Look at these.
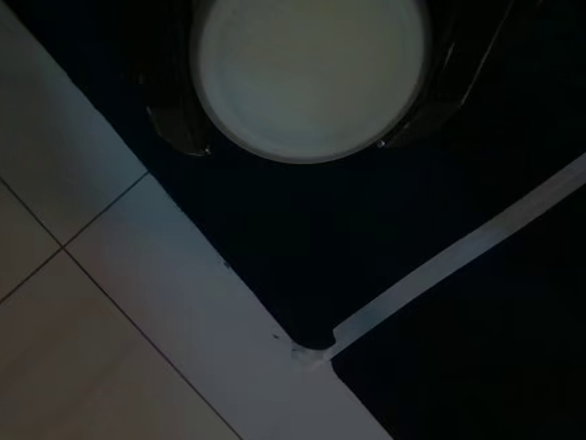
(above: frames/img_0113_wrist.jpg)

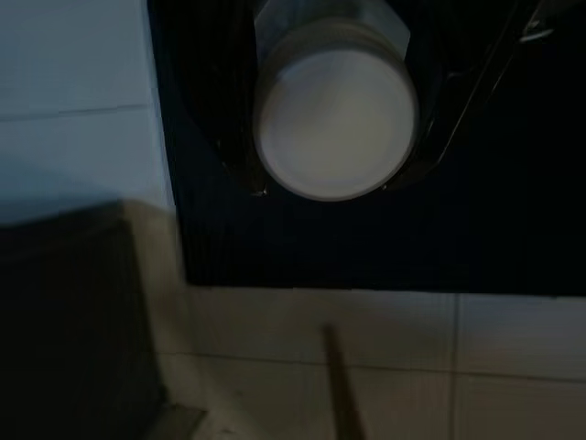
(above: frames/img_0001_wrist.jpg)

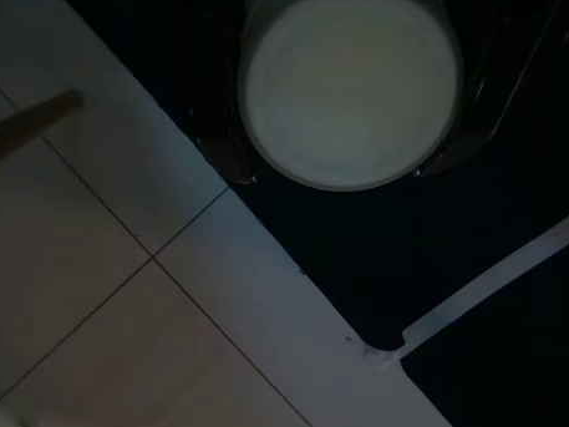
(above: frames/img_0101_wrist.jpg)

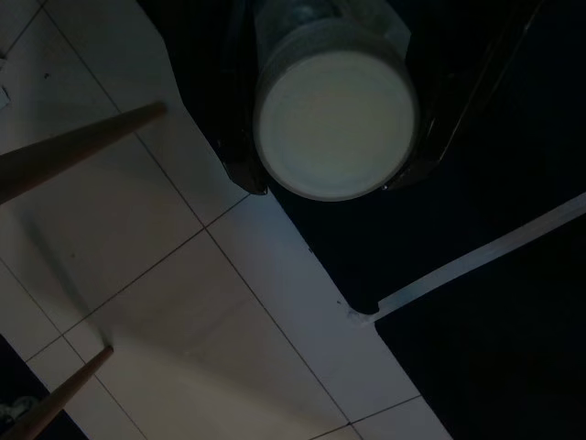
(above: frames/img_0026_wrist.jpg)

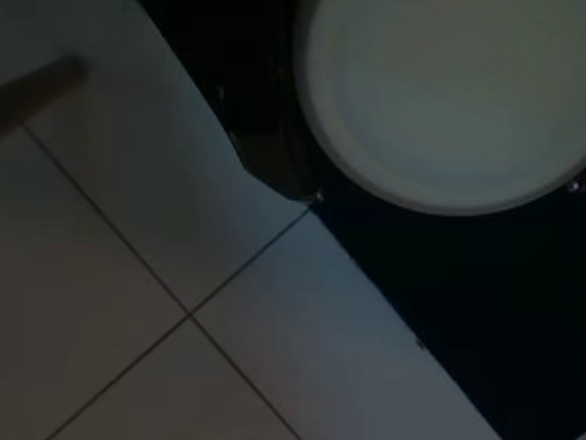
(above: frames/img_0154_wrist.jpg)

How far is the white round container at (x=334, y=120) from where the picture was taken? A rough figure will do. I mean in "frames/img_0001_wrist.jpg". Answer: 8 cm.
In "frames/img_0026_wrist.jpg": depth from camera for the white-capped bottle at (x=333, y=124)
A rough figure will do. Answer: 7 cm.
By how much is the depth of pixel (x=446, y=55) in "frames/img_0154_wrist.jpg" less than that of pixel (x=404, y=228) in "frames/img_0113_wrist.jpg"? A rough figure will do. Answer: 69 cm.
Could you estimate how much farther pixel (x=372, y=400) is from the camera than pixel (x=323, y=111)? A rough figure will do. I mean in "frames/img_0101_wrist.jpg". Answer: 77 cm.
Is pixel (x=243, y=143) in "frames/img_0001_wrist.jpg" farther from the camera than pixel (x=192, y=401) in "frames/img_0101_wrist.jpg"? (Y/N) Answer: N.
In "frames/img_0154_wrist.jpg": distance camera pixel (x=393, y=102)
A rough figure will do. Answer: 7 cm.
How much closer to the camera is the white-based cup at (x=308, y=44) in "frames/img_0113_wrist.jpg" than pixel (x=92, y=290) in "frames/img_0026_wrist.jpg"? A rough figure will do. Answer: 94 cm.
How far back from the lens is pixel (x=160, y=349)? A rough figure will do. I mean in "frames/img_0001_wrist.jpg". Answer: 95 cm.
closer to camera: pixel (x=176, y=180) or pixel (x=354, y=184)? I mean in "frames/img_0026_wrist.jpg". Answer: Pixel (x=354, y=184).
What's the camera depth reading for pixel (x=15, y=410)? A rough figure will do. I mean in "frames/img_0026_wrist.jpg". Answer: 111 cm.
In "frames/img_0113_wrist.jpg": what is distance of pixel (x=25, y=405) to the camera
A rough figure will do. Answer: 89 cm.
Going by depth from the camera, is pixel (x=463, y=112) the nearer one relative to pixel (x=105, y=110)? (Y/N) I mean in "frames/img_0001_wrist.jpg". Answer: Y.
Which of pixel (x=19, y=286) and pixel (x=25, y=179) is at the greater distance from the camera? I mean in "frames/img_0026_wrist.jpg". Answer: Pixel (x=19, y=286).
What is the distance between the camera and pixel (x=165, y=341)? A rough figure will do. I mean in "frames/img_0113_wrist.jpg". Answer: 85 cm.
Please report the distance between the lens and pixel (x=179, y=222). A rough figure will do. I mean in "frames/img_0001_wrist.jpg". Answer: 85 cm.
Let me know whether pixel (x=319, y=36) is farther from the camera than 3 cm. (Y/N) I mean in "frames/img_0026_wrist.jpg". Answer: Y.
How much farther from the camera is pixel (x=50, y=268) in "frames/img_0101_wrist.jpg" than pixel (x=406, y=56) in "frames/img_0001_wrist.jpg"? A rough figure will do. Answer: 82 cm.
